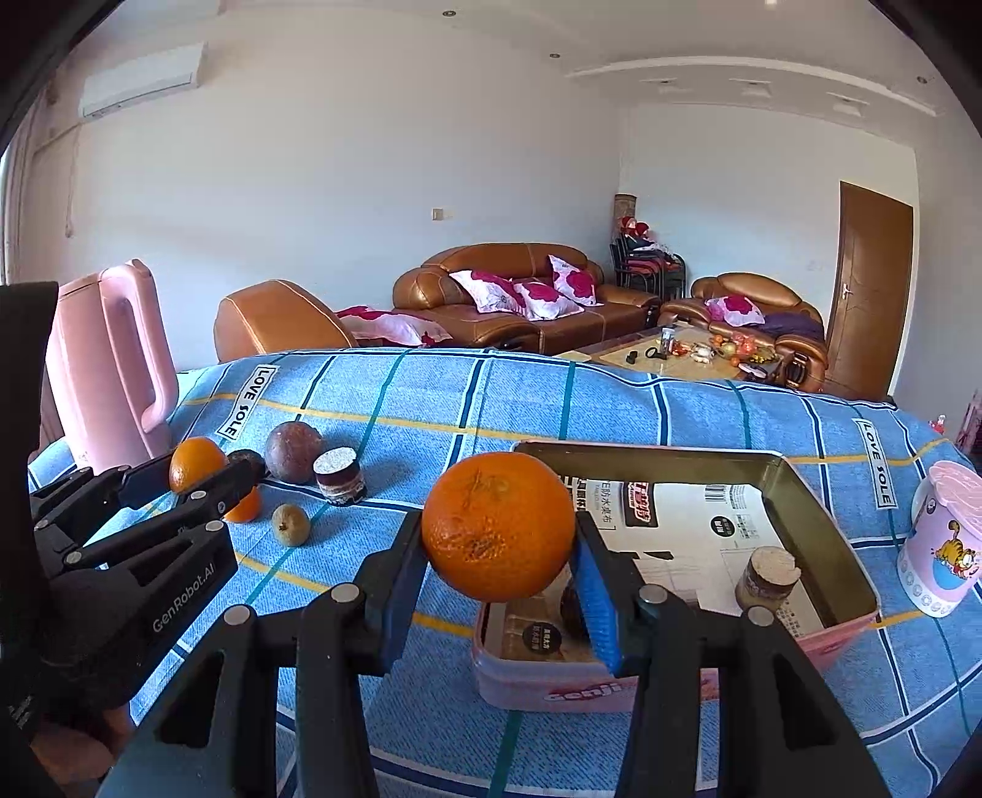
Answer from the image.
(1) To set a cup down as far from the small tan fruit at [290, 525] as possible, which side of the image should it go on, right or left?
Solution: Right.
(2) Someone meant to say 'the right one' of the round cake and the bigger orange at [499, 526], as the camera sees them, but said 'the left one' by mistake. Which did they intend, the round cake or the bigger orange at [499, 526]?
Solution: The bigger orange.
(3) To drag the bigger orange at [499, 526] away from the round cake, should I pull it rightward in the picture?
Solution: Yes.
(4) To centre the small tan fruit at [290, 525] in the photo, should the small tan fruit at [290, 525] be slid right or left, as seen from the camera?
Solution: Right.
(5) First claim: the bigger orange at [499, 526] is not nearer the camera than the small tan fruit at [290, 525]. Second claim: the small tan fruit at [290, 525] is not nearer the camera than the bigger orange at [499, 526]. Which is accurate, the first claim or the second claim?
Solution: The second claim.
